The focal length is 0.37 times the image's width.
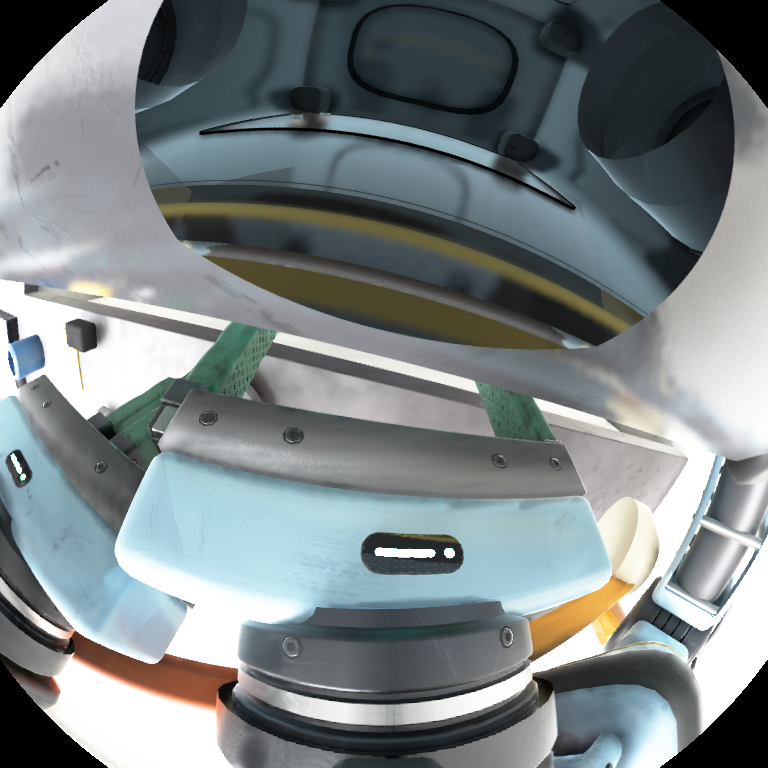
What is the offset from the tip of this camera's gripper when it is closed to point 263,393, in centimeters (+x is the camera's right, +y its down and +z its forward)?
(-11.0, 3.6, 9.7)

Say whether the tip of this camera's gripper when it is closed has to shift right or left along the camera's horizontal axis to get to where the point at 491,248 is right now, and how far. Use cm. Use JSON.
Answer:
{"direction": "right", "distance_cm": 2.2}

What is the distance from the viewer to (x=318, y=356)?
0.262 metres

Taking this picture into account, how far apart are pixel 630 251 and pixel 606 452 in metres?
0.264

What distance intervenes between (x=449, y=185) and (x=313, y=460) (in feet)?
0.293

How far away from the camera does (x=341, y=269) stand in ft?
0.105

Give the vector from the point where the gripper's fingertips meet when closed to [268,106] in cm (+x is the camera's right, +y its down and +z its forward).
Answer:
(-13.2, -29.3, 4.6)

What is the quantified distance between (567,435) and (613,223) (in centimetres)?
21.5

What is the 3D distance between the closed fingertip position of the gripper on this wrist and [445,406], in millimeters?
122

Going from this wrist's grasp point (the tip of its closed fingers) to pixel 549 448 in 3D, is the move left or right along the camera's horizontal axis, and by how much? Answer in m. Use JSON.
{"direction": "right", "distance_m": 0.051}

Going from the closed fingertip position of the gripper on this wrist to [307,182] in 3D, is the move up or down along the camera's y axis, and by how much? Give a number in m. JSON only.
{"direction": "up", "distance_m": 0.021}

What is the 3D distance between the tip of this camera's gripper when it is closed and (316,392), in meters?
0.117

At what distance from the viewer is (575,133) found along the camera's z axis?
0.163 m

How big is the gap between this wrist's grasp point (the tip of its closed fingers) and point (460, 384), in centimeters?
34.5

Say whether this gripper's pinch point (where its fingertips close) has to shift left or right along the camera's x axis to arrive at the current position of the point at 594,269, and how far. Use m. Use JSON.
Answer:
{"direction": "right", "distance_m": 0.065}

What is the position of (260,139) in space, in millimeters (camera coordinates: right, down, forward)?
(-60, -119, 93)

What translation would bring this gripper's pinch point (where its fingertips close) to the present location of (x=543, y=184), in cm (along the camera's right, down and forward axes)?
(13.5, -14.0, 2.0)

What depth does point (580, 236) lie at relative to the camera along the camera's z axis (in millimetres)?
87

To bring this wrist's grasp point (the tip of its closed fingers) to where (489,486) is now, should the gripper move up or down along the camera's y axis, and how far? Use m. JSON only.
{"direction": "down", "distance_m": 0.051}

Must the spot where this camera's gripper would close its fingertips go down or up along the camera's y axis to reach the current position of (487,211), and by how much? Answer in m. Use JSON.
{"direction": "up", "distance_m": 0.021}
